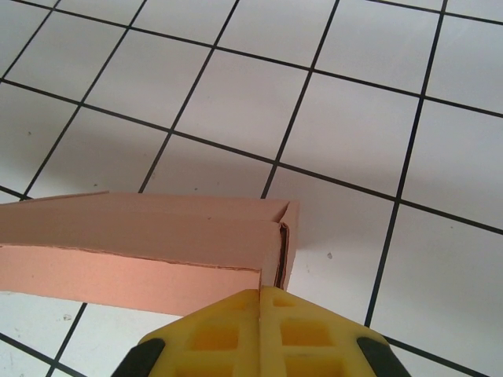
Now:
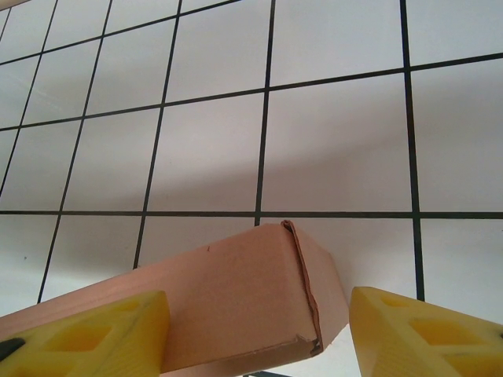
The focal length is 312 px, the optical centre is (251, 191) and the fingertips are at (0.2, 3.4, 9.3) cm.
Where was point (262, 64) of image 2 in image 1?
[313, 48]
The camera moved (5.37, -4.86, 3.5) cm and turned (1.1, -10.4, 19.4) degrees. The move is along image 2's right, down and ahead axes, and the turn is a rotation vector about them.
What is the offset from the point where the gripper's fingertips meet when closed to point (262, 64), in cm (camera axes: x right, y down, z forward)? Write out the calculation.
Match in image 1: (313, 48)
Lens distortion: small
Corrected for the turn = (313, 48) rotated by (-1.1, 10.4, -19.4) degrees = (320, 27)
Parallax in x = 320 - 262 = 58 px
Pixels from centre = 320 - 251 = 69 px
Depth = (focal length * move right - pixels from centre * move ahead) / parallax = (312 * 5.37 - 69 * 3.5) / 58 = (1675.44 - 241.5) / 58 = 1433.94 / 58 = 24.7 cm
Right of the camera = (x - centre x) * depth / focal length = (262 - 251) * 24.7 / 312 = 0.9 cm
Down from the camera = (y - centre y) * depth / focal length = (64 - 191) * 24.7 / 312 = -10.1 cm
Offset = (right, down, depth) - fingertips = (0.9, -10.1, 24.7) - (0.2, 3.4, 9.3) = (0.7, -13.5, 15.4) cm
Between the fingers? no
